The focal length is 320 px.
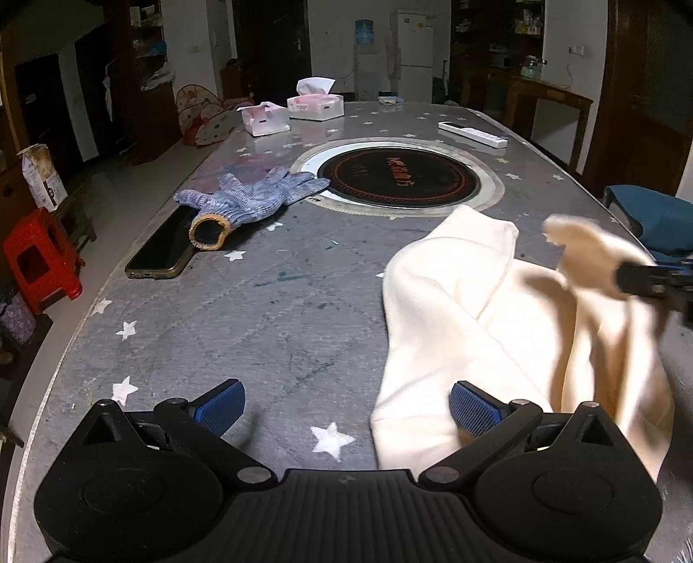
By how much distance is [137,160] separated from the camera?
2788 millimetres

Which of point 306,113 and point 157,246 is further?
point 306,113

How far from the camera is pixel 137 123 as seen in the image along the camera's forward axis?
8.346 feet

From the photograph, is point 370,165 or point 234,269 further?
point 370,165

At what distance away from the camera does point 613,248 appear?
14.9 centimetres

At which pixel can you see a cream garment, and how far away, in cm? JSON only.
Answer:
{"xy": [455, 303], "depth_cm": 19.0}

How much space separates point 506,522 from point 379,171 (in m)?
0.458

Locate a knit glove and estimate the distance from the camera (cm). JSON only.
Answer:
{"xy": [247, 199], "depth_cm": 34.7}

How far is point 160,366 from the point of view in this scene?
0.204 m

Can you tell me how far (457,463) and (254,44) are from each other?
502.2 centimetres

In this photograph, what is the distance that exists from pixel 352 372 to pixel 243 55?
4.933m

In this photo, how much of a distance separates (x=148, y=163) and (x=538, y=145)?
3.942m

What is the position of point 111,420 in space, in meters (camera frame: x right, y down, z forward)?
(-0.070, 0.034, 0.071)

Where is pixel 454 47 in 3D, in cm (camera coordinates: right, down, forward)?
(152.3, -369.1, 333.3)

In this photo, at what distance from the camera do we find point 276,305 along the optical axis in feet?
0.798

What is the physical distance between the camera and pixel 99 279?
1365 millimetres

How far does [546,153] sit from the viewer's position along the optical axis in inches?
88.30

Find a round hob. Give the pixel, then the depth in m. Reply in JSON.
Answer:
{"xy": [399, 176], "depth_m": 0.425}

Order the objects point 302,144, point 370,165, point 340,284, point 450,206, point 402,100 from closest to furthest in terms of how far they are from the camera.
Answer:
point 340,284 < point 450,206 < point 370,165 < point 302,144 < point 402,100

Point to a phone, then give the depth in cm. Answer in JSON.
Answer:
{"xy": [160, 247], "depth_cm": 29.8}

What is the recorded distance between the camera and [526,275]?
251mm

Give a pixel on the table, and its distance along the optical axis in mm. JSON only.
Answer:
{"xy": [269, 312], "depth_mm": 238}
